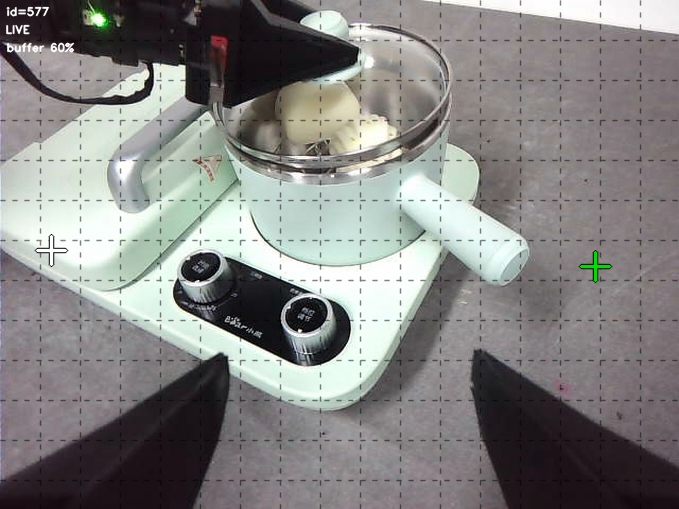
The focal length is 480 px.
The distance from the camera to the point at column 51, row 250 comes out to 0.33 m.
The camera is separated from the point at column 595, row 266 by 0.39 m.
